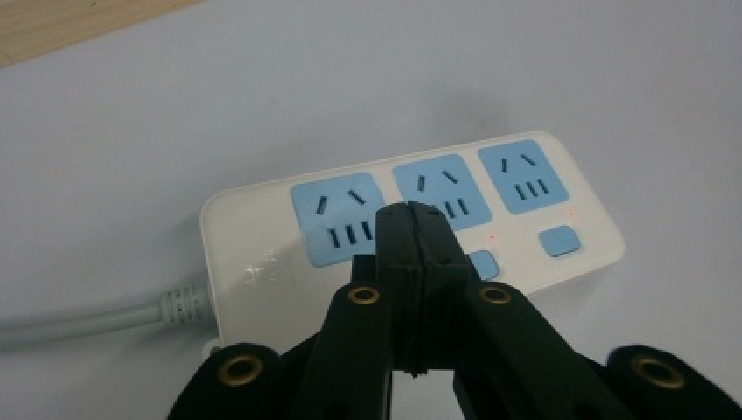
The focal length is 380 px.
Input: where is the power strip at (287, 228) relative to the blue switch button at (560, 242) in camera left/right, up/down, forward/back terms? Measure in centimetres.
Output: left by 10.9 / up by 0.7 / back by 1.9
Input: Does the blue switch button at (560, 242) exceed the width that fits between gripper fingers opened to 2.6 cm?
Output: no
